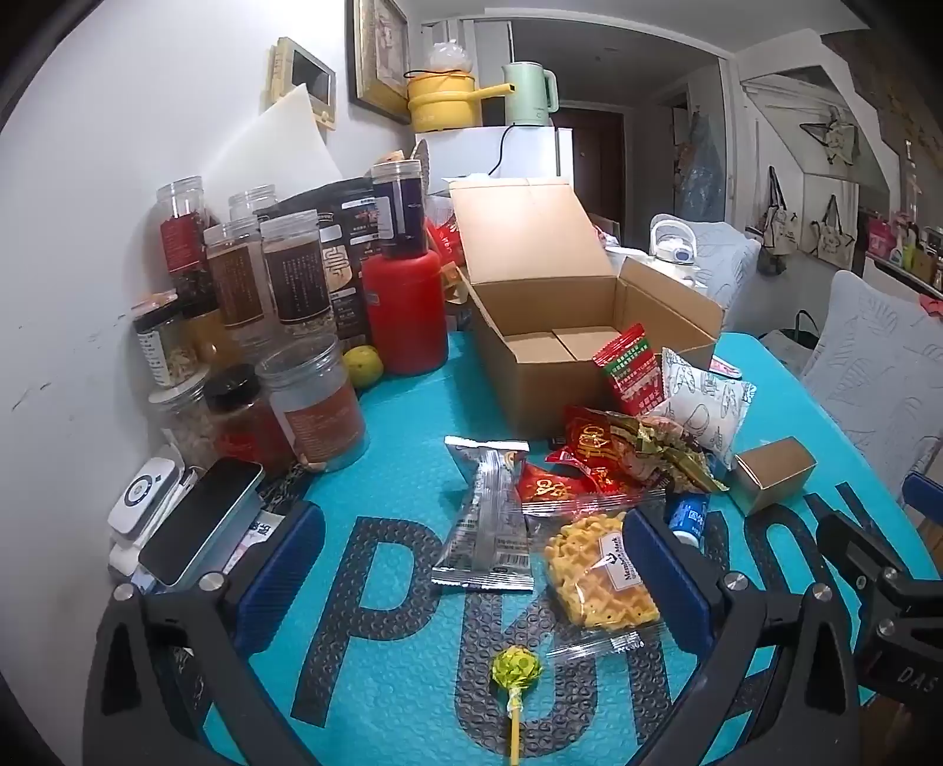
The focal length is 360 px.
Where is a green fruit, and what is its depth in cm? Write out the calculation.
Location: (362, 364)
Opposite edges: (356, 346), (372, 386)
Size in pixels = √((372 - 356)² + (386 - 346)²) = 43 px
Actual size ≈ 5.4 cm
Distance = focal length · actual size / size in pixels = 360 · 5.4 / 43 = 45.2 cm
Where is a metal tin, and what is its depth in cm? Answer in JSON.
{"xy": [200, 531], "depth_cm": 21.1}
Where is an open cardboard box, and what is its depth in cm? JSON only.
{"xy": [590, 319], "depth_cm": 54.4}
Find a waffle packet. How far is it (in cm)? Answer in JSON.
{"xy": [594, 571], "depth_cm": 18.8}
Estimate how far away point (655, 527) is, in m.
0.087
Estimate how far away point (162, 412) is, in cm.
26.1
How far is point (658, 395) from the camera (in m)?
0.297
